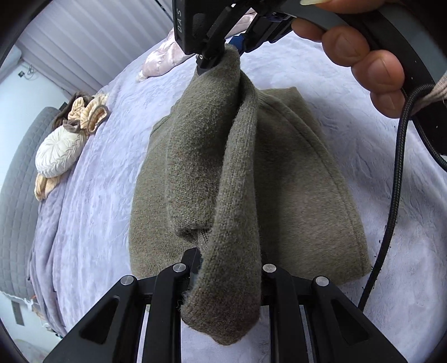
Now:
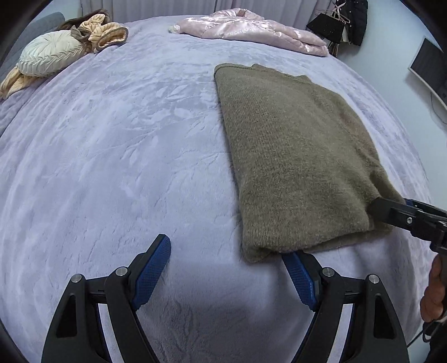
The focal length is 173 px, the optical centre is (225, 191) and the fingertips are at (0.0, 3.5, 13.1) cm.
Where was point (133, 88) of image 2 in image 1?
[117, 178]
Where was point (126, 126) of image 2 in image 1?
[119, 218]
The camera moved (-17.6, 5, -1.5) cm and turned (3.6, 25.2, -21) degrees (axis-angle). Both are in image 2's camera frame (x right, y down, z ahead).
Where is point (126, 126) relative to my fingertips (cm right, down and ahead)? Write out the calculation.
Same point in image 1: (119, 218)
Lens distortion: too large to triangulate
Estimated depth ≈ 17.6 cm
Right of the camera ≈ -12.2 cm
Down from the camera ≈ -7.9 cm
Offset = (right, down, depth) - fingertips = (-12.2, -7.9, 17.6) - (0.0, 3.5, 13.1) = (-12.2, -11.4, 4.5) cm
Between the fingers? no
